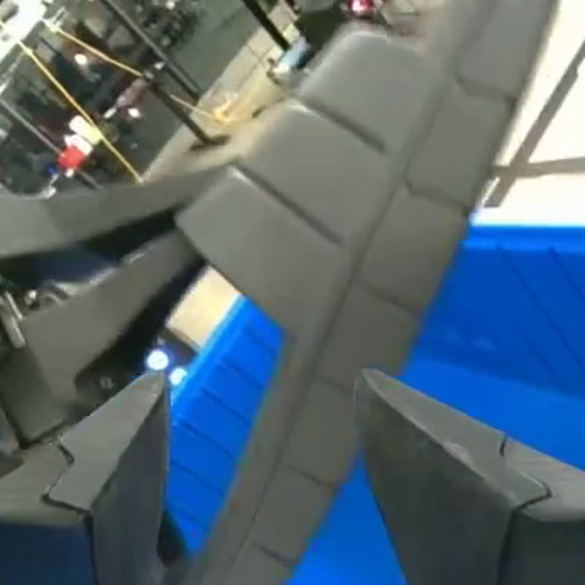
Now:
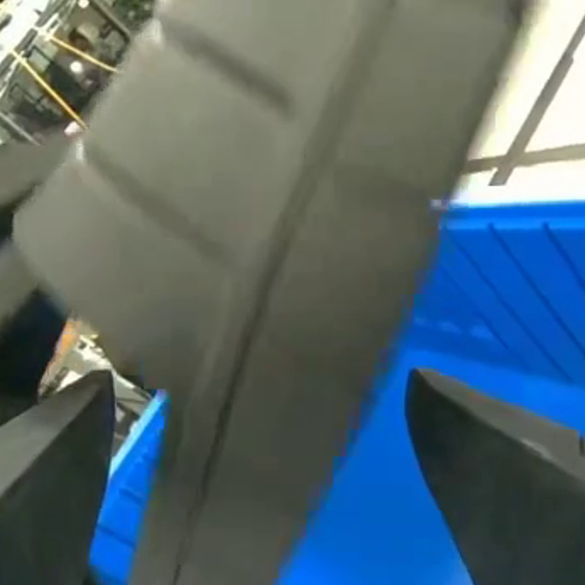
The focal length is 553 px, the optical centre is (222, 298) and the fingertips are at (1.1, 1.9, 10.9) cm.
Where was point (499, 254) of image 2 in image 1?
[507, 272]
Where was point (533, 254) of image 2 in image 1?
[538, 273]
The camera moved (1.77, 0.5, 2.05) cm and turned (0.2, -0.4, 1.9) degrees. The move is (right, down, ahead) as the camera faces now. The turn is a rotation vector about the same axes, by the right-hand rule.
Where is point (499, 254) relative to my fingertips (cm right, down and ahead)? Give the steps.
Match in image 1: (507, 272)
Lens distortion: small
Corrected for the turn = (507, 272) rotated by (-0.2, 0.4, -1.9) degrees = (511, 264)
Disparity in x = 511 − 499 = 12 px
Pixels from centre = 511 − 222 = 289 px
Depth = (focal length × move right − pixels from centre × move ahead) / disparity = (553 × 1.77 − 289 × 2.05) / 12 = (978.81 − 592.45) / 12 = 386.36 / 12 = 32.2 cm
Right of the camera ≈ 16.3 cm
Down from the camera ≈ -2.6 cm
From the fingertips = (right, down, depth) − fingertips = (16.3, -2.6, 32.2) − (1.1, 1.9, 10.9) = (15.2, -4.5, 21.3) cm
Would the fingertips close on that exact spot? no
